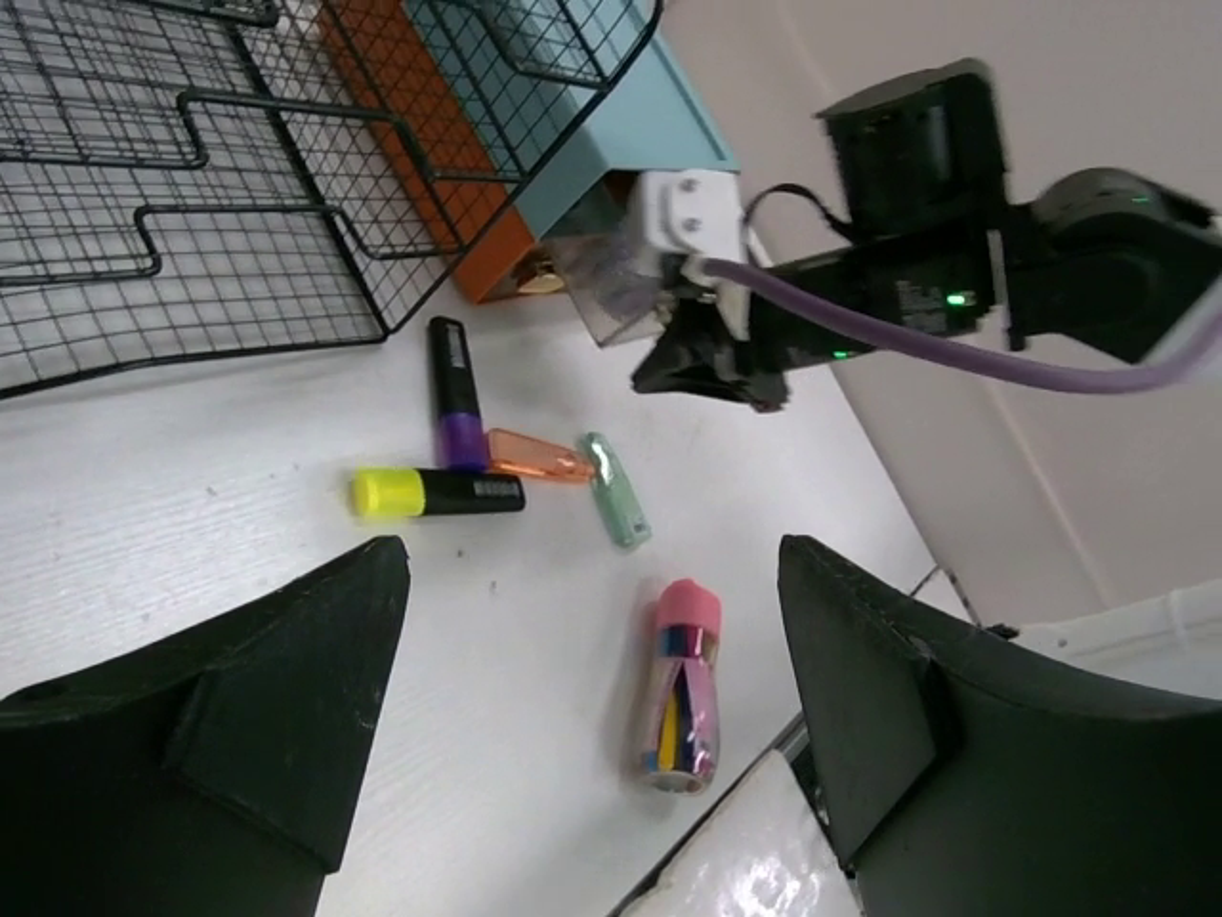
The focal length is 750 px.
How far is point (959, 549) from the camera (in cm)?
81.8
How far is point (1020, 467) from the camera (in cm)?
76.4
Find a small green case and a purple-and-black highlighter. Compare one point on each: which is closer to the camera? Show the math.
Small green case: pixel (617, 501), depth ≈ 50.6 cm
Purple-and-black highlighter: pixel (461, 425), depth ≈ 43.8 cm
Comparison: 43.8 < 50.6
Closer: purple-and-black highlighter
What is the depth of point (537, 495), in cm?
47.7
